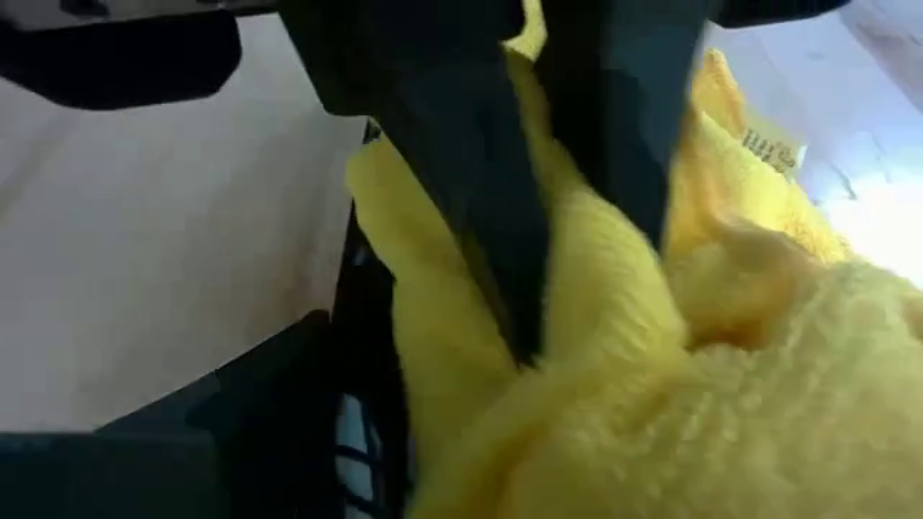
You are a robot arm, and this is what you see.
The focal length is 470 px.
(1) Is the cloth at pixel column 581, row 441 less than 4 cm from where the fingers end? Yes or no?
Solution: no
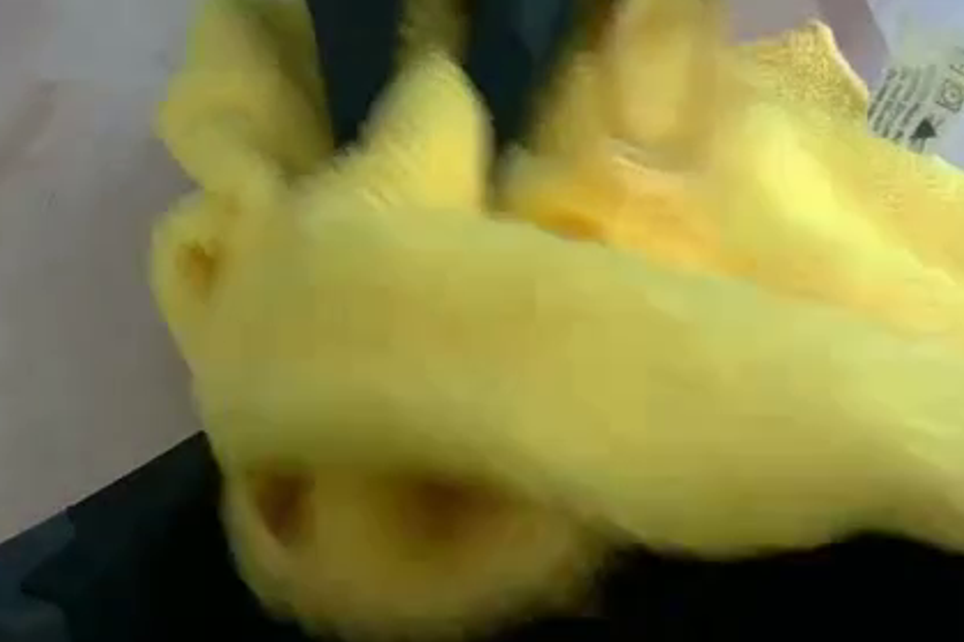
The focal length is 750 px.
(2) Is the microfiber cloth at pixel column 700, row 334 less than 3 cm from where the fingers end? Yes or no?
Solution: no
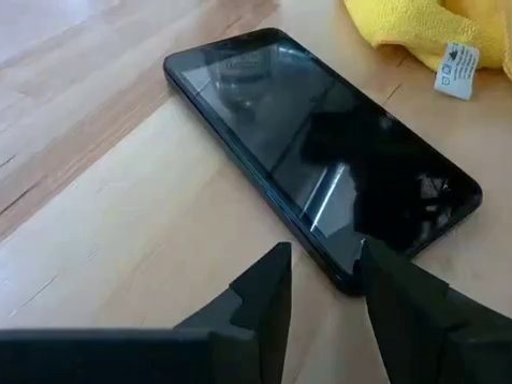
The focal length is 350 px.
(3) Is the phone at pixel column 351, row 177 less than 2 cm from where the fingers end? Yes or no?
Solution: no
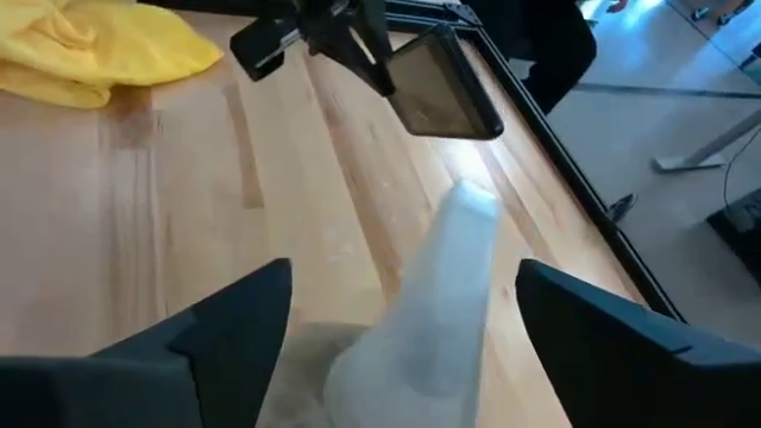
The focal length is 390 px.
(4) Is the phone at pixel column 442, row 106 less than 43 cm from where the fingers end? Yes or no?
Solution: yes
